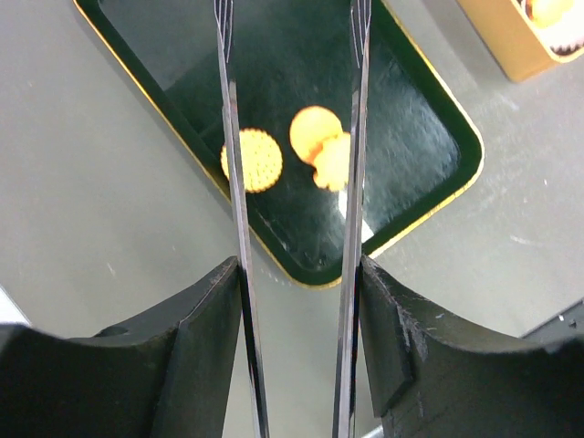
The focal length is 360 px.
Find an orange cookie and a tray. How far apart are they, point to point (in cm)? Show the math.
Orange cookie: pixel (315, 123), depth ≈ 27.6 cm
Tray: pixel (290, 55), depth ≈ 28.1 cm
Difference in the image plane ≈ 5.9 cm
Depth difference = 28.1 − 27.6 = 0.5 cm
Distance = √(difference in the image plane² + depth difference²) = √(5.9² + 0.5²) = 5.9 cm
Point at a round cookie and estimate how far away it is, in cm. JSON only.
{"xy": [262, 163], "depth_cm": 27.9}
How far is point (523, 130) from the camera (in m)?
0.284
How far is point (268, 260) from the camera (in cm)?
30.3
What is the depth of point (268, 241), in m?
0.286
